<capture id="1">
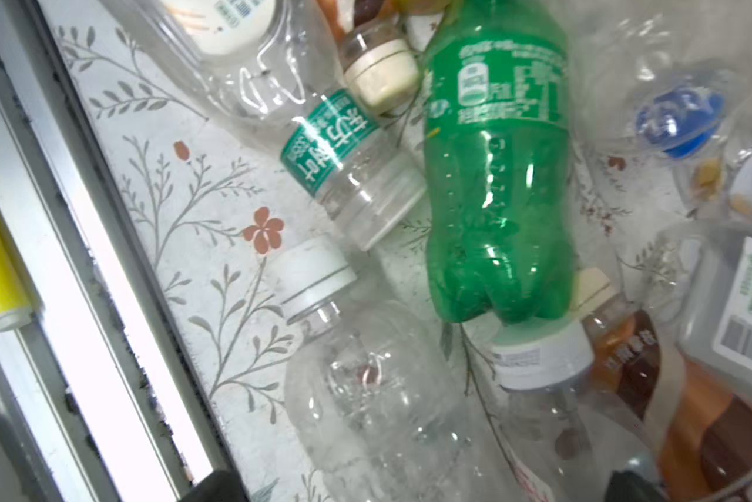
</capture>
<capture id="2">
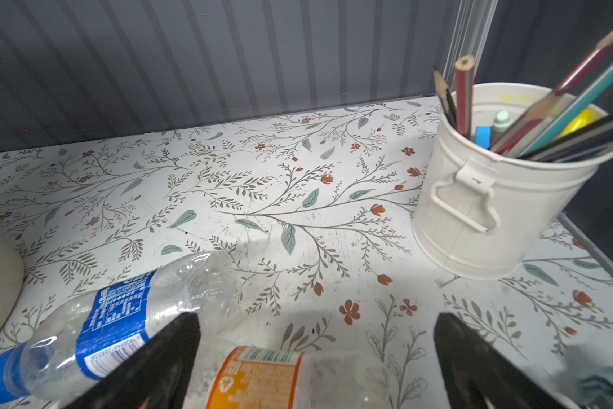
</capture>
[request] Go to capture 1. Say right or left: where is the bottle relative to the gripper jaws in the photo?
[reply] right
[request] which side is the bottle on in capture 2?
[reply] left
